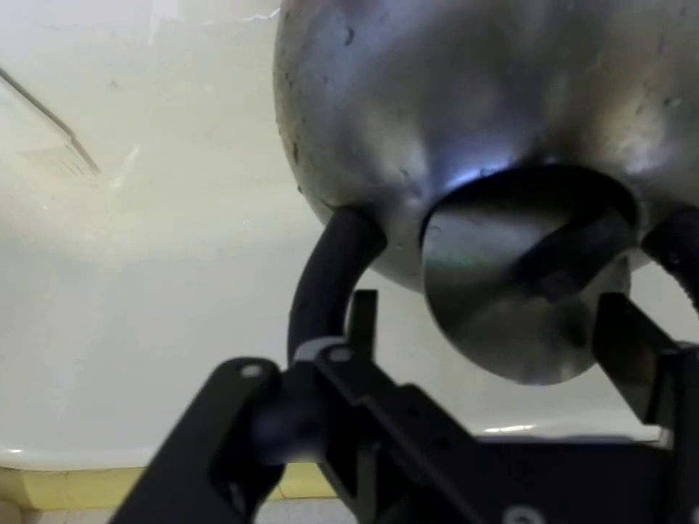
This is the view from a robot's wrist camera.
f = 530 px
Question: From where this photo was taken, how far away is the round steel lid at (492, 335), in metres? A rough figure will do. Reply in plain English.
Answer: From the viewpoint of this photo, the round steel lid at (492, 335) is 0.15 metres away.

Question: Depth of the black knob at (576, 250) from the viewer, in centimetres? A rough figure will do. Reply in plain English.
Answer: In this image, the depth of the black knob at (576, 250) is roughly 13 centimetres.

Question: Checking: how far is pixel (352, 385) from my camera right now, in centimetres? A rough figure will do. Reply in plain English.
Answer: Looking through the camera, pixel (352, 385) is about 11 centimetres away.

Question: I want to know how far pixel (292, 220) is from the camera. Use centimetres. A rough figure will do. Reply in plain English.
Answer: Pixel (292, 220) is at a depth of 37 centimetres.

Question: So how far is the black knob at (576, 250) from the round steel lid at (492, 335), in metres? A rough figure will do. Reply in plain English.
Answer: Straight-line distance, the black knob at (576, 250) to the round steel lid at (492, 335): 0.03 metres.

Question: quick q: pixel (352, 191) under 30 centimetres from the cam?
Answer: yes

